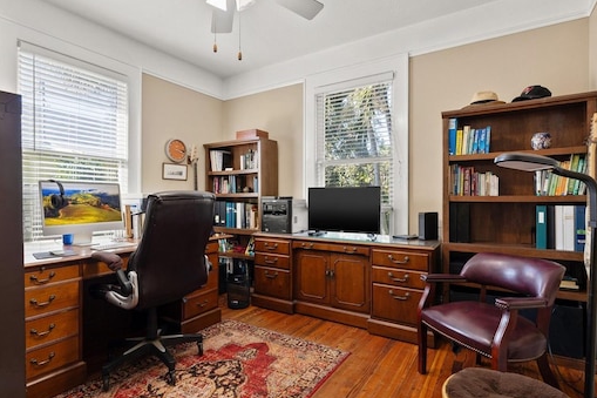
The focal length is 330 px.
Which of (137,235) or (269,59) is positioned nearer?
(137,235)

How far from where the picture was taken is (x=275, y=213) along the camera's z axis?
11.7ft

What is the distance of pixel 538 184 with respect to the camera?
2.48 m

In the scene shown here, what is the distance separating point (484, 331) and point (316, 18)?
2805 mm

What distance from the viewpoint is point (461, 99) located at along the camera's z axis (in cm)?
303

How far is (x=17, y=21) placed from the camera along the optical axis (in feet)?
8.57

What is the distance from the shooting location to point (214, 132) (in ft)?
14.5

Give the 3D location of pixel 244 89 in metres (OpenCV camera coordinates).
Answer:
(-0.71, -1.43, 4.37)

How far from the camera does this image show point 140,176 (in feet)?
11.6

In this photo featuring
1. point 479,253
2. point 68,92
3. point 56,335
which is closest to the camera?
point 56,335

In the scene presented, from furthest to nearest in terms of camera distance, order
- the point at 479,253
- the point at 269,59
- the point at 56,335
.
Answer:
the point at 269,59 → the point at 479,253 → the point at 56,335

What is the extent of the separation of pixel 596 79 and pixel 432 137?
1186 mm

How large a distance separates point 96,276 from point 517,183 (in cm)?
324

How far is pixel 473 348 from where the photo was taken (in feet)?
5.74

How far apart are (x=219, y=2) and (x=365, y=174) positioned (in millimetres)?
2128

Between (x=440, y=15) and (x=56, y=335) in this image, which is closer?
(x=56, y=335)

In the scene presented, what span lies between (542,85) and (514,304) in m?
2.05

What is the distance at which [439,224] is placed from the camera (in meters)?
3.08

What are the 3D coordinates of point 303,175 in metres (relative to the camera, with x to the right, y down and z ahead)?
(0.05, -0.28, 3.92)

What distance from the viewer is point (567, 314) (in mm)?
2255

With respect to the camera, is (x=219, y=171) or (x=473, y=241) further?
(x=219, y=171)

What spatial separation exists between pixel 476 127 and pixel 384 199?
1059 millimetres

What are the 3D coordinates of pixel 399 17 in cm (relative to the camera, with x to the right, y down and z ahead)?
(92, -166, 306)
